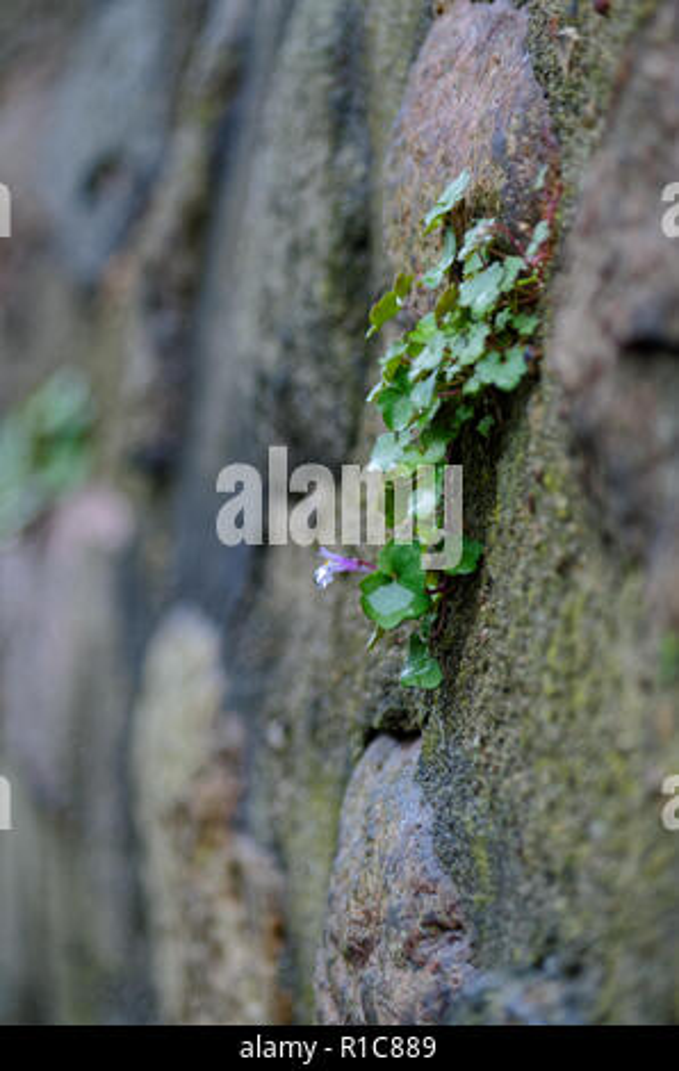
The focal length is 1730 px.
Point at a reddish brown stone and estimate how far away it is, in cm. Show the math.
Pixel: (390, 903)
Edge pixels: (388, 737), (393, 1022)
Size in pixels = √((393 − 388)² + (1022 − 737)²) = 285 px
Real size ≈ 11.1 cm
Depth = focal length × real size / size in pixels = 1730 × 11.1 / 285 = 67.4 cm
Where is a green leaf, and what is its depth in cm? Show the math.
Pixel: (390, 600)
Edge pixels: (361, 589), (424, 611)
Size in pixels = √((424 − 361)² + (611 − 589)²) = 67 px
Real size ≈ 2.6 cm
Depth = focal length × real size / size in pixels = 1730 × 2.6 / 67 = 67.1 cm
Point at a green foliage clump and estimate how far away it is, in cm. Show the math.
Pixel: (447, 395)
Edge pixels: (402, 682), (465, 172)
Size in pixels = √((465 − 402)² + (682 − 172)²) = 514 px
Real size ≈ 18.9 cm
Depth = focal length × real size / size in pixels = 1730 × 18.9 / 514 = 63.6 cm
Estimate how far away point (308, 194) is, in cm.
90.6
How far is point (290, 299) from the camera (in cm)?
92.6
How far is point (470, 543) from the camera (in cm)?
65.0
